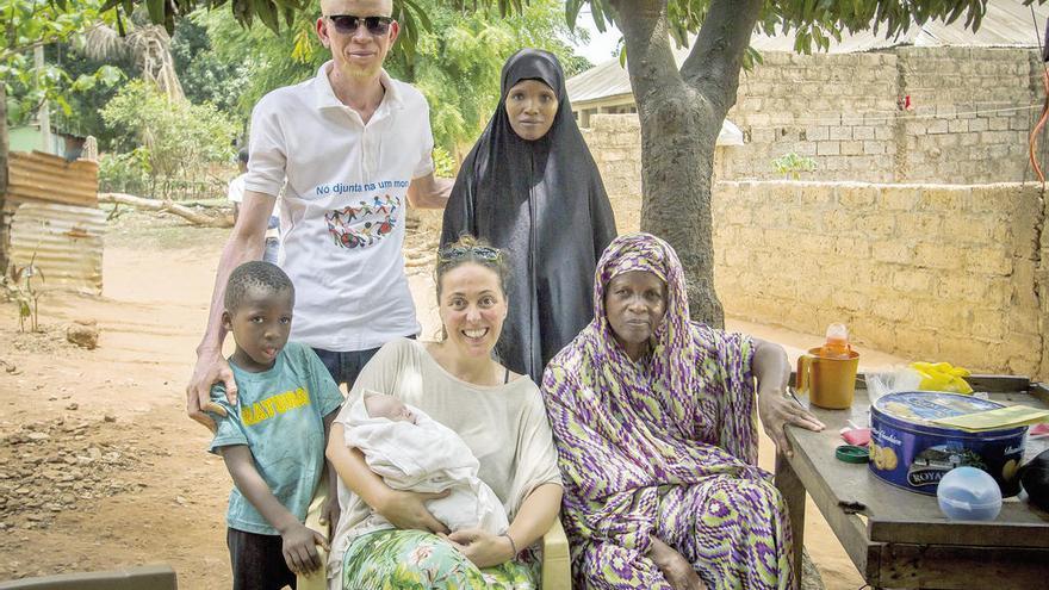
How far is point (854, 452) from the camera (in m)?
2.340
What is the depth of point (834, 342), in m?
2.785
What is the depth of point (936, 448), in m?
2.068
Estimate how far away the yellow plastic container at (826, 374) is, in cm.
279.7
